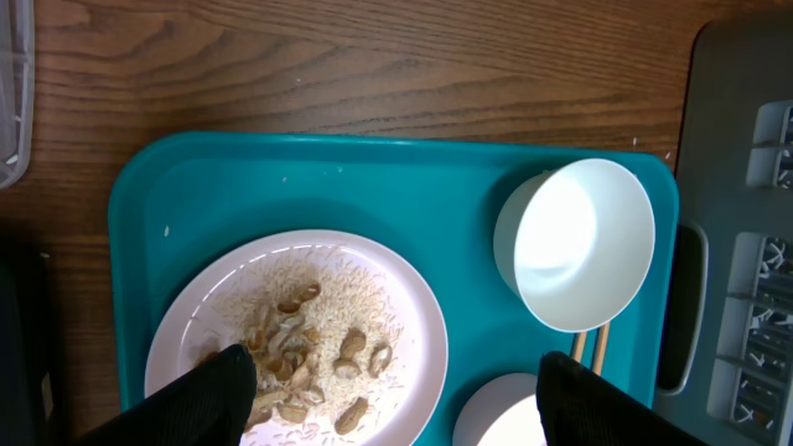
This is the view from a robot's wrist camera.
tcp to the plate located at (x=348, y=262) along the approach axis, how far
A. 3 cm B. 15 cm C. 8 cm D. 5 cm
B. 15 cm
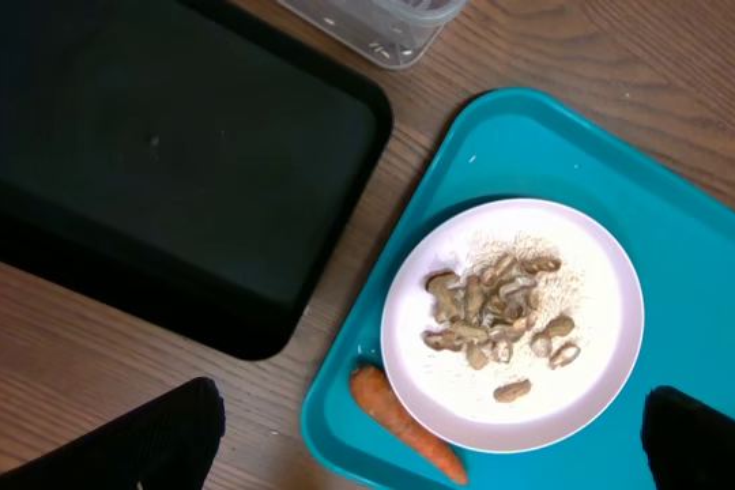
tcp to the carrot located at (x=373, y=395) along the approach axis, how far
A. 5 cm B. 15 cm C. 27 cm D. 9 cm
B. 15 cm
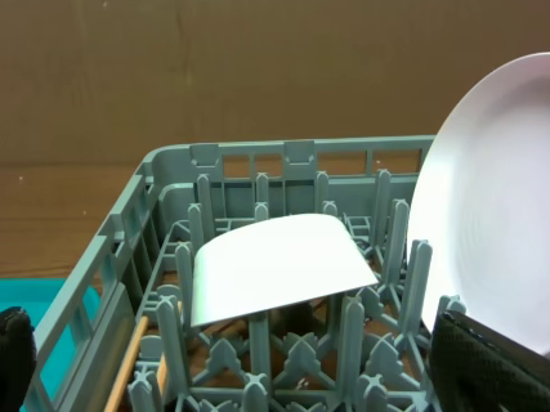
tcp to the grey dish rack located at (x=180, y=171) along the approach axis, how far
A. 33 cm B. 15 cm C. 7 cm
A. 33 cm
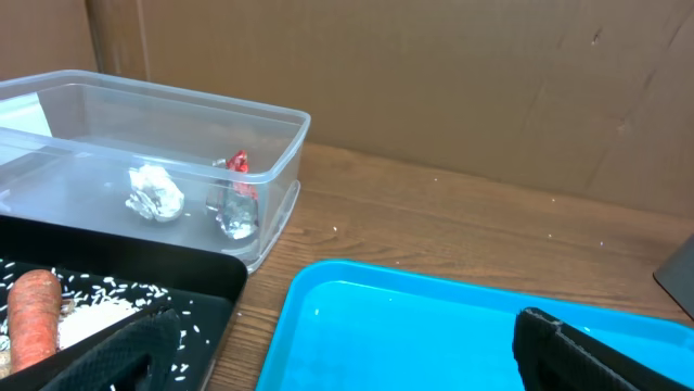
tcp to the black tray located at (x=203, y=276) along the approach axis, how far
A. 16 cm B. 64 cm C. 32 cm
A. 16 cm
